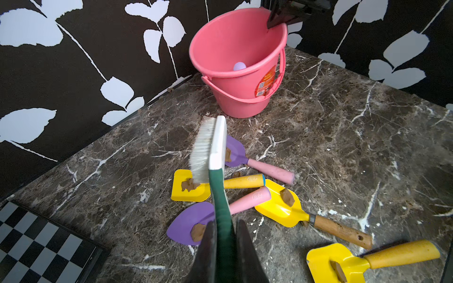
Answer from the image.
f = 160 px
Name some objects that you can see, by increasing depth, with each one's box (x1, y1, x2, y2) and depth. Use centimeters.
- brown chunk: [330, 261, 347, 283]; 25.8 cm
- yellow shovel: [306, 240, 440, 283]; 26.2 cm
- brown chunk: [191, 223, 206, 242]; 30.7 cm
- purple shovel: [167, 187, 271, 246]; 30.8 cm
- yellow shovel: [255, 179, 372, 250]; 31.5 cm
- brown chunk: [280, 188, 295, 207]; 32.5 cm
- pink bucket: [189, 8, 287, 118]; 33.8 cm
- yellow shovel: [171, 169, 266, 202]; 35.0 cm
- brown chunk: [181, 178, 200, 192]; 35.6 cm
- purple shovel: [225, 135, 294, 185]; 38.7 cm

